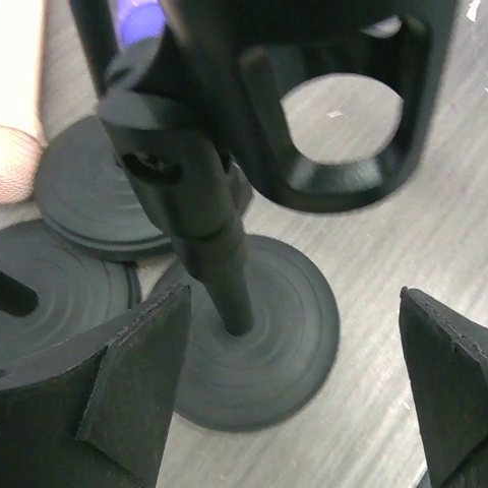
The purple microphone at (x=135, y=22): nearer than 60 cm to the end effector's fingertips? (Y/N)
Y.
